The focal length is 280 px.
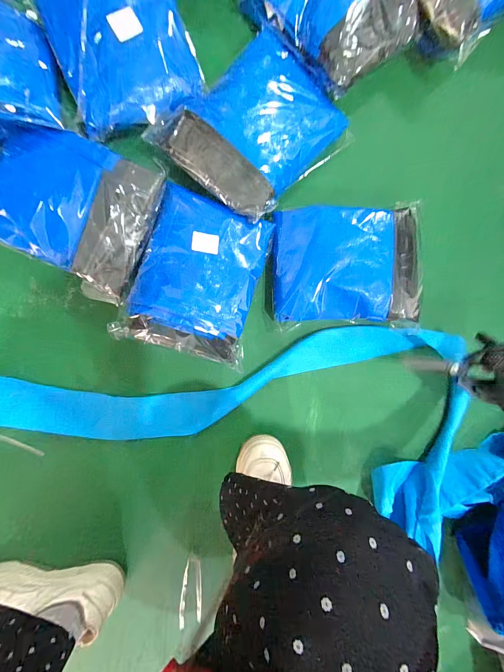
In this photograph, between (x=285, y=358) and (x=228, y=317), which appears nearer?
(x=228, y=317)

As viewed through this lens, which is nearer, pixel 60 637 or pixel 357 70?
pixel 60 637

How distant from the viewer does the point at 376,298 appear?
456mm

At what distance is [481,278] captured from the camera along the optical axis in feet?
2.916

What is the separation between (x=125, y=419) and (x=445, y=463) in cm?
62.6

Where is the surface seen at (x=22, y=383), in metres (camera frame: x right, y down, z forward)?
(-0.390, 0.080, 0.472)

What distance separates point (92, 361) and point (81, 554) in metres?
0.360

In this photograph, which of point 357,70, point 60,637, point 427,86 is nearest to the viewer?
point 60,637

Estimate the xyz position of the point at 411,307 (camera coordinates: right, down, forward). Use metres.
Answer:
(0.265, -0.048, 0.463)

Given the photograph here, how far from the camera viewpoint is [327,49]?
0.438m

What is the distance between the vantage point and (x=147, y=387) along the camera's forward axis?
50.8 centimetres

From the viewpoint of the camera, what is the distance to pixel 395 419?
569 millimetres

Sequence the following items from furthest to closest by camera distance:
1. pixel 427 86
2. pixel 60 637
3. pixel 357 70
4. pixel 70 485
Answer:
1. pixel 427 86
2. pixel 70 485
3. pixel 357 70
4. pixel 60 637

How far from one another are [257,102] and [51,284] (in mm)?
452

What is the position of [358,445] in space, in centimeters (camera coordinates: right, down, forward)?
(21.7, 22.2, 56.6)

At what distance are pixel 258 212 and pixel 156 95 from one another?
0.247 metres

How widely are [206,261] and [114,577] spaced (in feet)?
1.893

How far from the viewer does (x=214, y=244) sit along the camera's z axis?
42.6cm

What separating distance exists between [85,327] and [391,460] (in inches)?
25.40

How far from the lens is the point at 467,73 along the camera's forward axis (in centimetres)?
63.7

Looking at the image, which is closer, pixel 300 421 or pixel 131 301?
pixel 131 301

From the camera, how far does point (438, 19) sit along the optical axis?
1.480ft

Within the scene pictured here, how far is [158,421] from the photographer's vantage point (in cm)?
51.1
